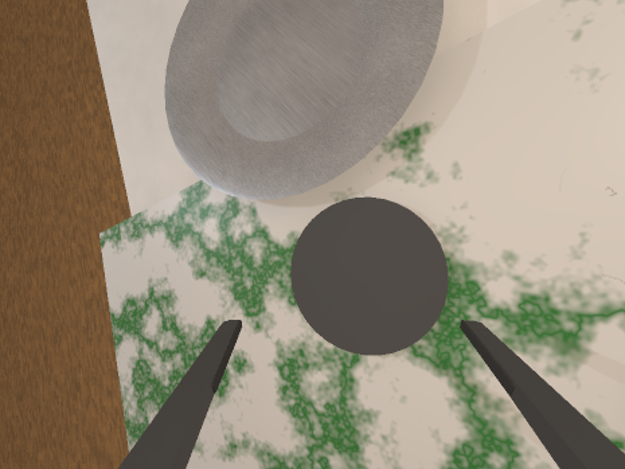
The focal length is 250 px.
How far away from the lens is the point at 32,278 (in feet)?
4.74

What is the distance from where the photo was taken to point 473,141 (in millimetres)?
134

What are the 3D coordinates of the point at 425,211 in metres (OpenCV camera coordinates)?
(0.064, -0.013, 0.140)

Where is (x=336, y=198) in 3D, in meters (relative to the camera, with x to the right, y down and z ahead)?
(0.016, -0.023, 0.161)

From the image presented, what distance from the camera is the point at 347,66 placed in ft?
0.53

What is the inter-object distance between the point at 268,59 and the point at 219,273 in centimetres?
16.2

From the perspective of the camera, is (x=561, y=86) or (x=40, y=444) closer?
(x=561, y=86)

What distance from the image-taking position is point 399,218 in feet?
0.46

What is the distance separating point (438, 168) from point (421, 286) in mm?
66

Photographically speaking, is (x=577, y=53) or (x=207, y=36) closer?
(x=577, y=53)

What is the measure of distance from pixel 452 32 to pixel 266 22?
5.04 inches

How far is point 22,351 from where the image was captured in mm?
1436

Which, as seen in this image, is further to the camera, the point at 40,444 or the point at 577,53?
the point at 40,444

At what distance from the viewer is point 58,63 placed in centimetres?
149.8

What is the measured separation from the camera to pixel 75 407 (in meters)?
1.22

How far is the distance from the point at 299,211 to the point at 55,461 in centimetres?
201.5

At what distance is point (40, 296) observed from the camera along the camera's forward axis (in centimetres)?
140.0
